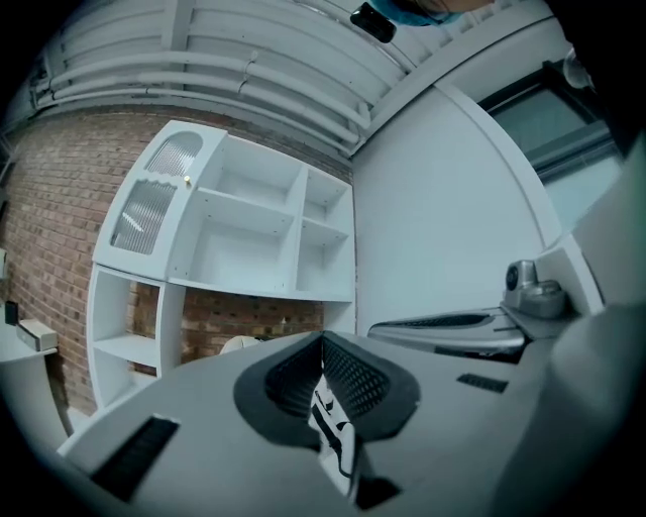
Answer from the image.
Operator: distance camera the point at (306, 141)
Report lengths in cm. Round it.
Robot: I'd say 120 cm.
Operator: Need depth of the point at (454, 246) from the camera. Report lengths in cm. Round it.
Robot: The camera is 57 cm from the point at (454, 246).
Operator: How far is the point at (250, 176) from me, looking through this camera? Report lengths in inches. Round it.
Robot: Close to 30 in.
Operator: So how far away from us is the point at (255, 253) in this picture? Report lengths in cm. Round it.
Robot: That's 71 cm.
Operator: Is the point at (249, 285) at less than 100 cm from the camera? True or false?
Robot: true
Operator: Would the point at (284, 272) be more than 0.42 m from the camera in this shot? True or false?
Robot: true
